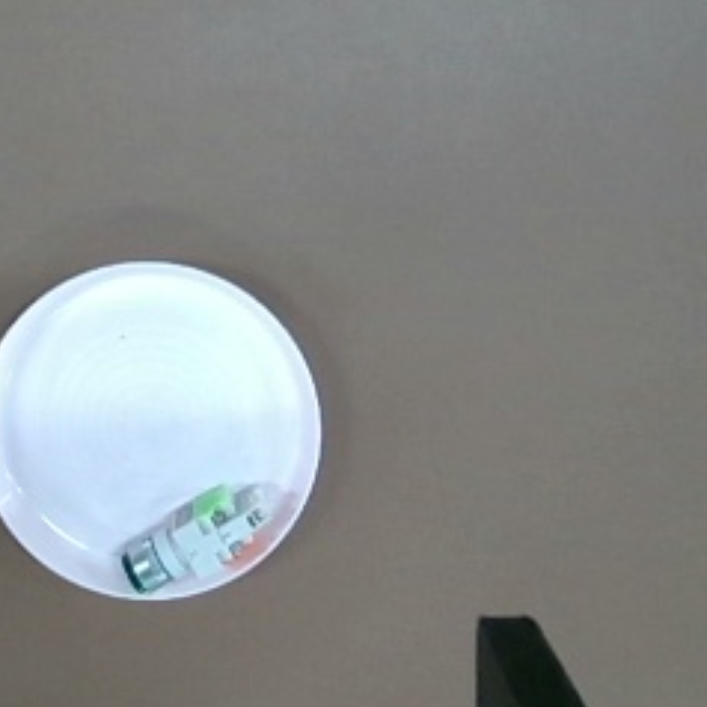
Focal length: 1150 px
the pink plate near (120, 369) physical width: 18.6 cm
